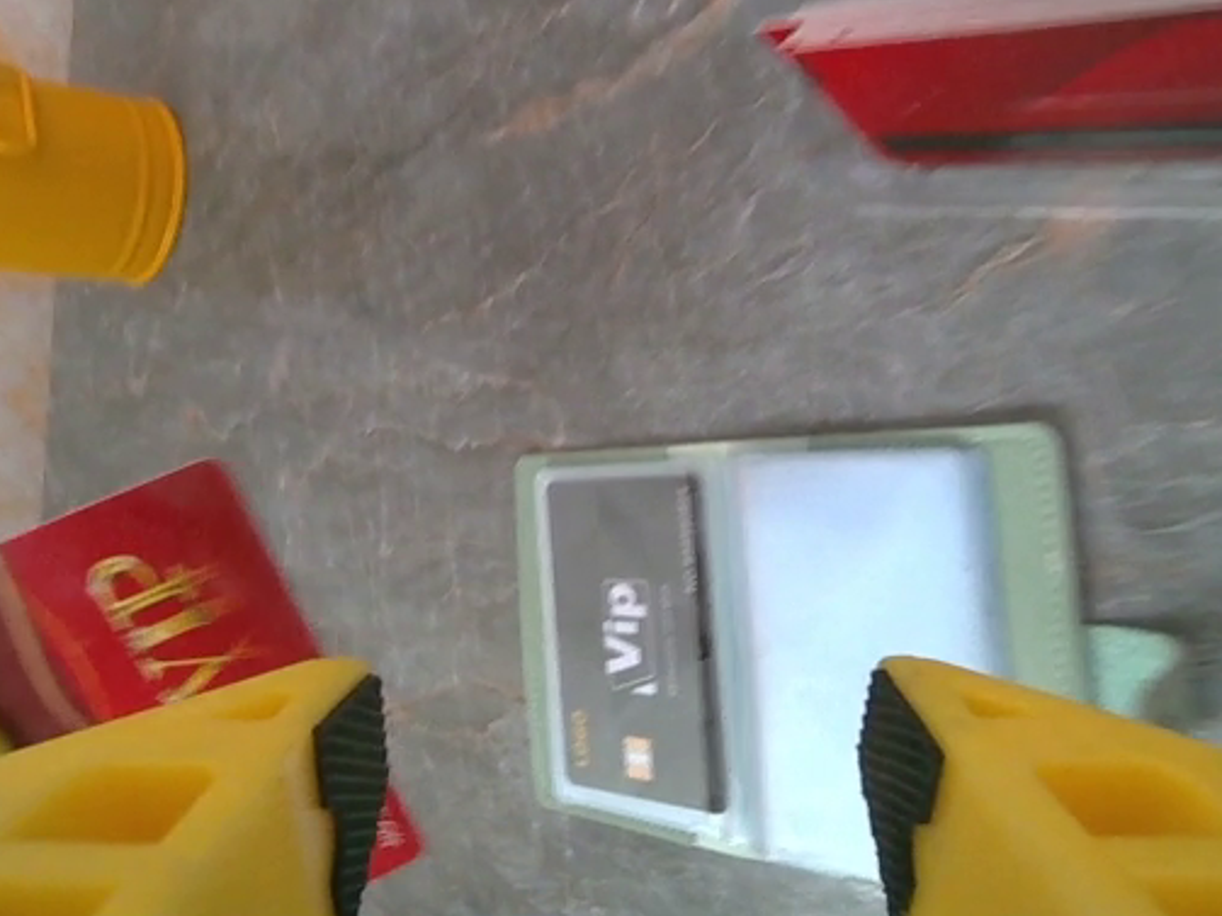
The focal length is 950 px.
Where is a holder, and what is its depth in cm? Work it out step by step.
Location: (853, 618)
Edges: (831, 439), (859, 873)
Size in pixels = sqrt((859 - 831)^2 + (873 - 439)^2) = 435 px
Actual size ≈ 9.8 cm
Distance = focal length * actual size / size in pixels = 950 * 9.8 / 435 = 21.4 cm
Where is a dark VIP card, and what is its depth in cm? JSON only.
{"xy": [628, 642], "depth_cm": 25.9}
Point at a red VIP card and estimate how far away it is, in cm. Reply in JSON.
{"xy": [86, 618], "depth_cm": 14.7}
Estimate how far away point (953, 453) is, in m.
0.206
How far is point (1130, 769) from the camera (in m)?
0.069
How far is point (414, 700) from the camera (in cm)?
32.7
